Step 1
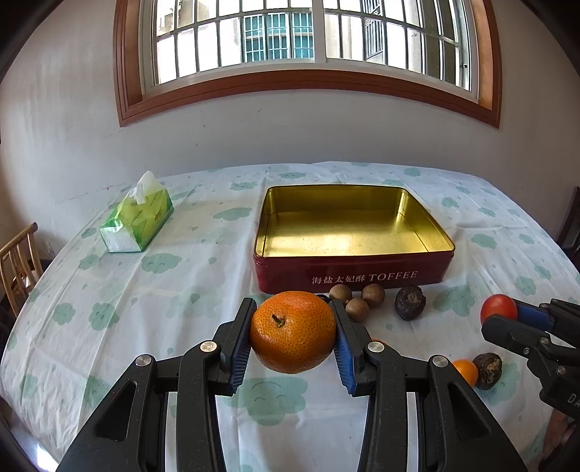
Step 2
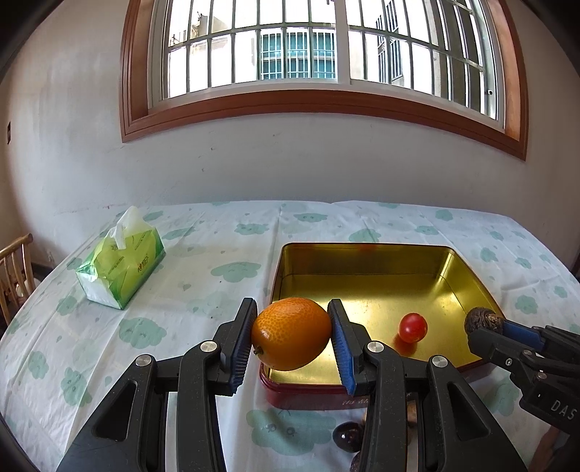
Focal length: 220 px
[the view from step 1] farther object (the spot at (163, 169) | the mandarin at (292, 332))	spot at (163, 169)
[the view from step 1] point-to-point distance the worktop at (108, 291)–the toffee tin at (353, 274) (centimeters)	32.8
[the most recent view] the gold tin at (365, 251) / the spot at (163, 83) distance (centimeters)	94.9
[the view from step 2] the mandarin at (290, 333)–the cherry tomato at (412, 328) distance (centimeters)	15.1
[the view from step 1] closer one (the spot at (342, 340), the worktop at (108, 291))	spot at (342, 340)
